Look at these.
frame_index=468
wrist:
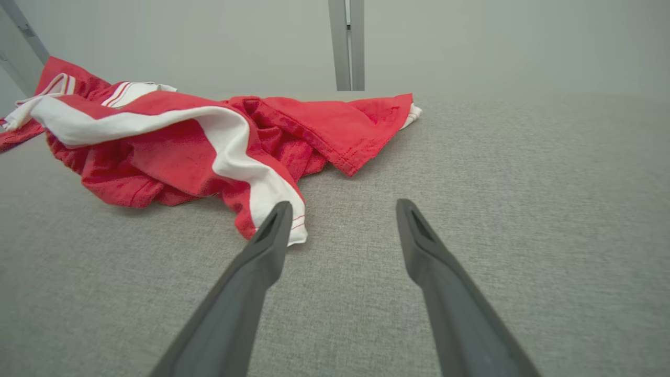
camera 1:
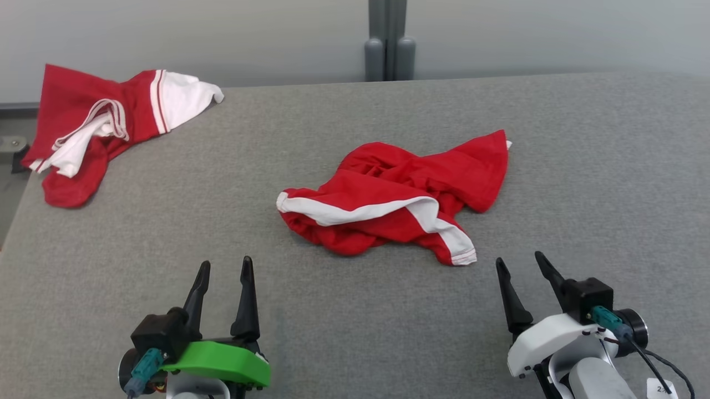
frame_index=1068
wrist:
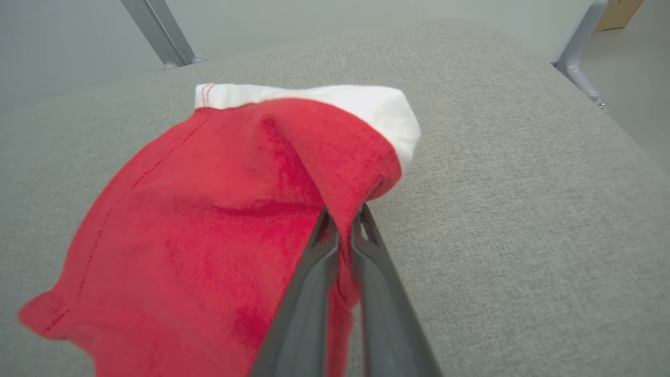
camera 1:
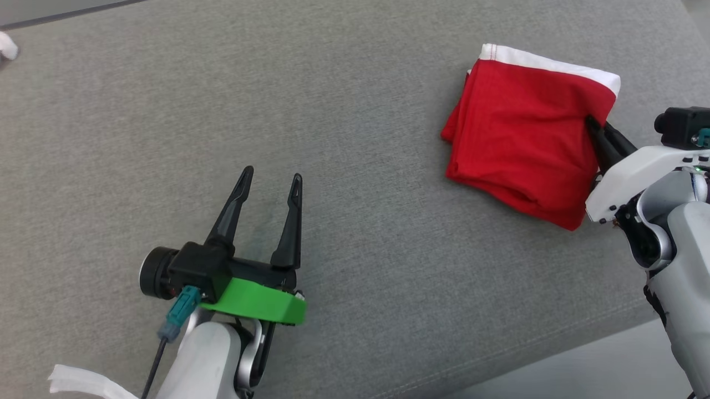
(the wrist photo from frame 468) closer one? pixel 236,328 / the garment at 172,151 pixel 236,328
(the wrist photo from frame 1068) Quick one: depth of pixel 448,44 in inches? 10.9 in
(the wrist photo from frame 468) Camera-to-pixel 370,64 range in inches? 25.0 in
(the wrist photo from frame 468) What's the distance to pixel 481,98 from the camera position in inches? 12.7 in
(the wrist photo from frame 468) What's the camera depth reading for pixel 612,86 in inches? 21.5 in
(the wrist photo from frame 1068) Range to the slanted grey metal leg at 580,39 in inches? 23.7 in
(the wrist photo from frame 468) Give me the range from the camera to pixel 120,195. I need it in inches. 7.7 in
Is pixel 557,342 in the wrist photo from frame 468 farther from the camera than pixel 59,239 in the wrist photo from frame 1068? no
